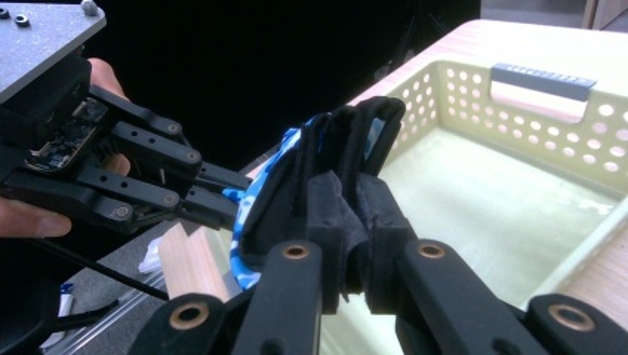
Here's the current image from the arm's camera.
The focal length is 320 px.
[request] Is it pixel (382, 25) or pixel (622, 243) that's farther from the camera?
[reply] pixel (382, 25)
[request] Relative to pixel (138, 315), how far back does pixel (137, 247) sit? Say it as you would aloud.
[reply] twenty-nine centimetres
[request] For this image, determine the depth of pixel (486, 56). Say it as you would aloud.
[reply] forty-three centimetres
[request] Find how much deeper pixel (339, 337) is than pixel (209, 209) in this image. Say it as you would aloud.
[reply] seven centimetres
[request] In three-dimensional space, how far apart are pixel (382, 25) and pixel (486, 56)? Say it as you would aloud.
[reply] eighty centimetres
